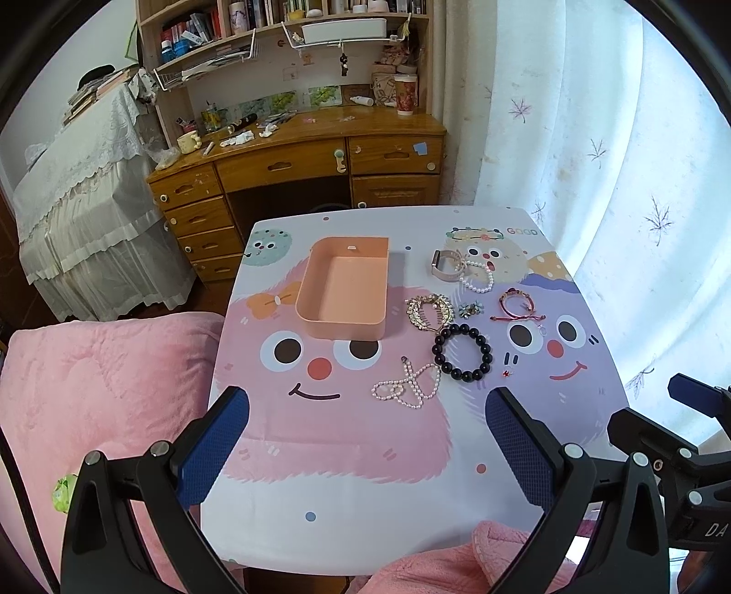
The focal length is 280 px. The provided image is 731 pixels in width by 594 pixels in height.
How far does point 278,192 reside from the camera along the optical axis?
125.0 centimetres

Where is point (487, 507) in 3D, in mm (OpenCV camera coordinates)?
(148, 237, 251)

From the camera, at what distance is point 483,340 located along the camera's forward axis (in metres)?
0.377

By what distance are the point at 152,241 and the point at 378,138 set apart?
1.059m

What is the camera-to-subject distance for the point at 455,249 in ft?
1.677

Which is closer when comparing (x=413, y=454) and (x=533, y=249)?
(x=413, y=454)

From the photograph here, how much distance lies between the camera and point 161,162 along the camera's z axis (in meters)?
0.793

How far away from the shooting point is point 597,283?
37.7cm

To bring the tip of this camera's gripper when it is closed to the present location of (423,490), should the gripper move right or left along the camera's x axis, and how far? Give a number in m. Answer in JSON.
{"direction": "right", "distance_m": 0.069}

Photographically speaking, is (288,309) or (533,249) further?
(533,249)

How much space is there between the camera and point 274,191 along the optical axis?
4.041 ft

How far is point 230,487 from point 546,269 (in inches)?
25.44

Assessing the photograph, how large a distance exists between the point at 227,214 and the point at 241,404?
112.3 cm

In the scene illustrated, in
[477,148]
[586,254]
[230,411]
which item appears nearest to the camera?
[230,411]

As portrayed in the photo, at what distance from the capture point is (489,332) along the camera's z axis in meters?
0.398

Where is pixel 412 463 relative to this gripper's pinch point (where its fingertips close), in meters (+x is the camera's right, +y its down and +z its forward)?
(0.057, 0.148, 0.166)

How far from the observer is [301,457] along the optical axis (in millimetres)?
306

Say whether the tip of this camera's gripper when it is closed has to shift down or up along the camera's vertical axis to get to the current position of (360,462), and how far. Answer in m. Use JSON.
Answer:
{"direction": "down", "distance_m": 0.147}

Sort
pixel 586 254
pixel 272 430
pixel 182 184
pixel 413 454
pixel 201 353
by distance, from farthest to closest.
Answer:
1. pixel 182 184
2. pixel 201 353
3. pixel 586 254
4. pixel 272 430
5. pixel 413 454

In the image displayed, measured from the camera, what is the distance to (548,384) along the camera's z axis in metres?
0.338

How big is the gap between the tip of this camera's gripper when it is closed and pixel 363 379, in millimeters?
243

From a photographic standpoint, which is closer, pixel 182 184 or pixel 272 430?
pixel 272 430

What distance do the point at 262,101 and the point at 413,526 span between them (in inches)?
63.30

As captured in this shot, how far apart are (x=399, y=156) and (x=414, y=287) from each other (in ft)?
2.120

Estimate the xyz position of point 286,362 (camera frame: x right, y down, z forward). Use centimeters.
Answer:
(-11.1, 7.5, 38.7)

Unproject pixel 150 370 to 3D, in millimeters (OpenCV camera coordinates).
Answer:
(-506, 144, 512)

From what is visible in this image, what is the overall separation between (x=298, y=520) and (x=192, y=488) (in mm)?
278
